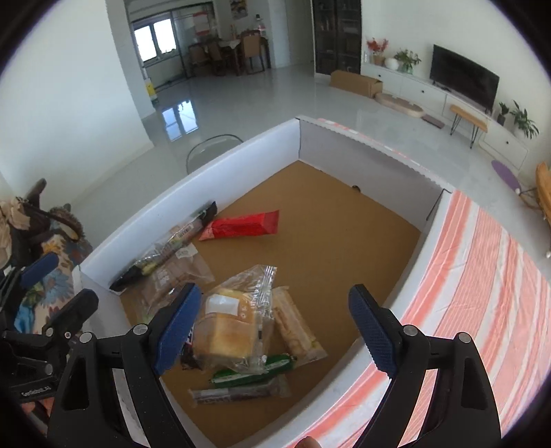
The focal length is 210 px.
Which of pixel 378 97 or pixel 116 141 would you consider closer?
pixel 116 141

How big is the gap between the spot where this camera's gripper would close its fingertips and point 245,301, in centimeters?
6.3

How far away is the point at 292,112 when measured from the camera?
1.847m

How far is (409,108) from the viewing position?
170.3cm

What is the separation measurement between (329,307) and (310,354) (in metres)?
0.069

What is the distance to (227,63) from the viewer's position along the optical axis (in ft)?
9.913

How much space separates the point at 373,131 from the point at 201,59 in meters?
3.953

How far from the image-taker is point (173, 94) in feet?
9.421

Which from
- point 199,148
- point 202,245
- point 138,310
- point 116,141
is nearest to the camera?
point 138,310

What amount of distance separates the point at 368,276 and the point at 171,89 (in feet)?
15.086

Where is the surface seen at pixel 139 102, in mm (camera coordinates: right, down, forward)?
(-1772, -1663, 2062)

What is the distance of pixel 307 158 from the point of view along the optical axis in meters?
0.424

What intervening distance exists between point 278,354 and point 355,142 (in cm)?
33.1

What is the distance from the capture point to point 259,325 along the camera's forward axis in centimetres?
17.2

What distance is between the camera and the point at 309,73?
282.6 centimetres

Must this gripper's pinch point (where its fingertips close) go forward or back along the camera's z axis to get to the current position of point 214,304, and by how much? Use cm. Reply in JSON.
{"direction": "forward", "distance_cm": 4.0}

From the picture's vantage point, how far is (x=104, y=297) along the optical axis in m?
0.234

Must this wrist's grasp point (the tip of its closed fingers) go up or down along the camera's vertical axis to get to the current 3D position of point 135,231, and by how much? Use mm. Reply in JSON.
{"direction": "up", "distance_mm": 31}

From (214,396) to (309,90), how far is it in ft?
9.353

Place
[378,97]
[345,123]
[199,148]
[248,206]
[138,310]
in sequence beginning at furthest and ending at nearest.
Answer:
1. [378,97]
2. [345,123]
3. [199,148]
4. [248,206]
5. [138,310]

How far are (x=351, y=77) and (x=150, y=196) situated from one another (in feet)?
8.137

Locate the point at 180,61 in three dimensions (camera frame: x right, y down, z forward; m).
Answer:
(-2.025, -3.646, 3.283)

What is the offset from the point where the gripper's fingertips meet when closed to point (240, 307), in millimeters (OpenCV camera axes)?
(-28, 33, 44)

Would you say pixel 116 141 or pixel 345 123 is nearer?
pixel 116 141

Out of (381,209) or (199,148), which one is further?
(199,148)

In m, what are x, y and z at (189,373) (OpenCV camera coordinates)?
(-0.106, 0.188, 0.210)

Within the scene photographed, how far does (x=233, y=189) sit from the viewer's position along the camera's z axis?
0.365 metres
